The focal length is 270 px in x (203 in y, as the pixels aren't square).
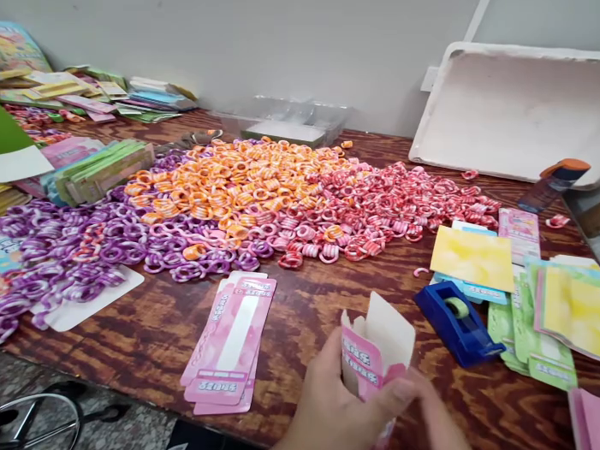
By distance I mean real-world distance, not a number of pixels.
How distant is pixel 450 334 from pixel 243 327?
339 mm

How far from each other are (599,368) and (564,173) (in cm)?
54.7

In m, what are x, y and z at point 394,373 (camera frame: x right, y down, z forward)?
(0.070, 0.143, 0.197)

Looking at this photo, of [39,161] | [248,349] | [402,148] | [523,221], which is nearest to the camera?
[248,349]

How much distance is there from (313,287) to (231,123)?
883 mm

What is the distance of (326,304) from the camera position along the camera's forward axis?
0.51m

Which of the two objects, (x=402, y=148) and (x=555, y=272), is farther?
(x=402, y=148)

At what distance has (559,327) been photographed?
0.40 m

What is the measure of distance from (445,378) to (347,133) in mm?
1083

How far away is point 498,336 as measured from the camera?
0.43 m

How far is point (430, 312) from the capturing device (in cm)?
46.9

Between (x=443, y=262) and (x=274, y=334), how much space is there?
36.4 cm

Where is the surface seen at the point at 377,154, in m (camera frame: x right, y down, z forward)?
(0.295, -0.350, 0.972)

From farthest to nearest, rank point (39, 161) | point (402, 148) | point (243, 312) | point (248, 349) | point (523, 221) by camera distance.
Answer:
point (402, 148) > point (39, 161) > point (523, 221) > point (243, 312) > point (248, 349)

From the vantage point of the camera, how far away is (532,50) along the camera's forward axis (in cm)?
55.7

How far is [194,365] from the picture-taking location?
0.44m

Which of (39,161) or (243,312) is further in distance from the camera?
(39,161)

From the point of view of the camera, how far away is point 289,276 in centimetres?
56.4

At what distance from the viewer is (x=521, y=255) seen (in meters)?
0.55

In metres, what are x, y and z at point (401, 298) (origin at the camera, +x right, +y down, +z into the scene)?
(0.198, 0.186, 0.511)

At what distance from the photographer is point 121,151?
0.72 m

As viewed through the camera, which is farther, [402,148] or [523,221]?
[402,148]

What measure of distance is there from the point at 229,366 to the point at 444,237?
516 mm
